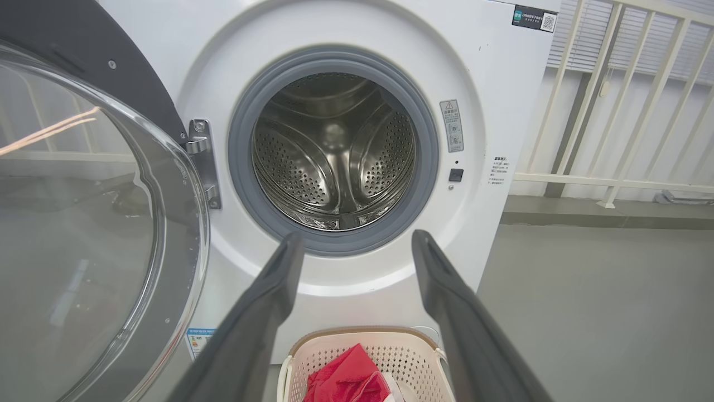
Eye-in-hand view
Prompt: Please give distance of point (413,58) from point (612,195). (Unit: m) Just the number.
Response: 1.593

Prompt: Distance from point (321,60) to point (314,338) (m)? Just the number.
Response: 0.474

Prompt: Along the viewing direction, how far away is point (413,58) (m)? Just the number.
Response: 0.345

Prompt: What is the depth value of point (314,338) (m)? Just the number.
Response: 0.521

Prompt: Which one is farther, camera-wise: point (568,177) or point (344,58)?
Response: point (568,177)

